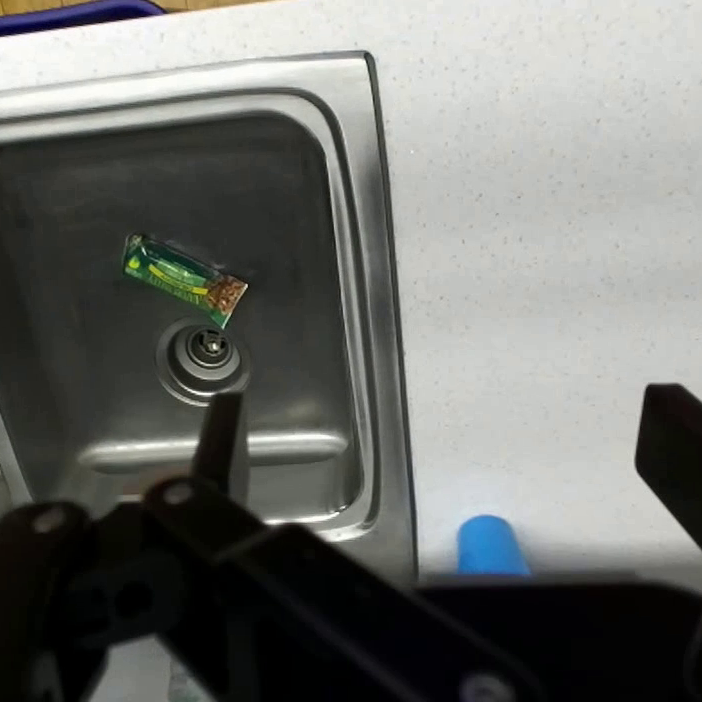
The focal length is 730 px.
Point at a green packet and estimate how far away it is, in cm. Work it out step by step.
Location: (185, 278)
Endpoints: (126, 245), (235, 306)
Size in the image = √((235 - 126)² + (306 - 245)²) = 125 px
Physical size ≈ 13.3 cm
Depth = focal length · physical size / size in the image = 730 · 13.3 / 125 = 77.7 cm
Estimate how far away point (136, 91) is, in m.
0.587
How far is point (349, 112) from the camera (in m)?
0.582
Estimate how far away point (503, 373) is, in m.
0.675
